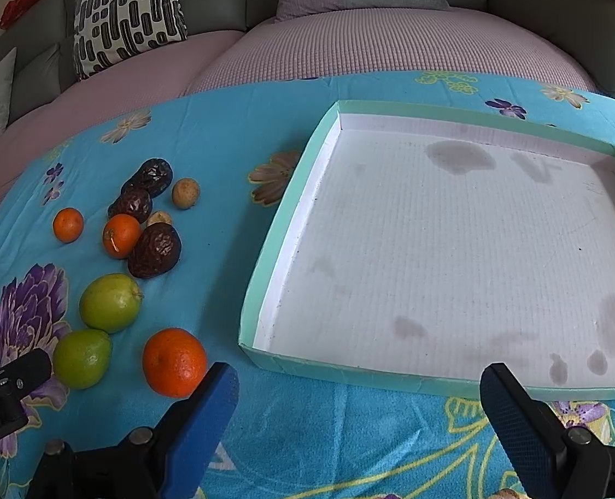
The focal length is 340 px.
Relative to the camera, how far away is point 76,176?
0.366 m

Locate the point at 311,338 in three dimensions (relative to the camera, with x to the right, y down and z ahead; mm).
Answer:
(2, 49, 181)

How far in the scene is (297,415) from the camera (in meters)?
0.157

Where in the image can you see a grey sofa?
(577, 27)

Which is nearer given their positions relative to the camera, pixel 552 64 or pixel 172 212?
pixel 172 212

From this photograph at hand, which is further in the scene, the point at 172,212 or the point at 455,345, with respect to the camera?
the point at 172,212

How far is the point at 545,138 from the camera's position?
23.7 cm

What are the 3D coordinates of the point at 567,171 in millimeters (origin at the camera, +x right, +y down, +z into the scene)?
(231, -78, 231)

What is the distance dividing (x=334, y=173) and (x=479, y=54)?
15.14 inches

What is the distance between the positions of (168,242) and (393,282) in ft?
0.509

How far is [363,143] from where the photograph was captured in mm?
287

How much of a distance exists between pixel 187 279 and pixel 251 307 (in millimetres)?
78

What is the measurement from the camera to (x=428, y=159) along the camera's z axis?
26.1cm

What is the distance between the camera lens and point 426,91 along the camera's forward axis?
34.2 cm

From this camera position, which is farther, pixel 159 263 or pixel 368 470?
pixel 159 263

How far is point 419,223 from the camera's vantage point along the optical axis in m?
0.219

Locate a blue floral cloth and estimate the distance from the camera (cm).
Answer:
(303, 446), 14.6 cm

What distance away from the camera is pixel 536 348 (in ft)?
0.492

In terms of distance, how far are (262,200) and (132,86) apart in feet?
1.822
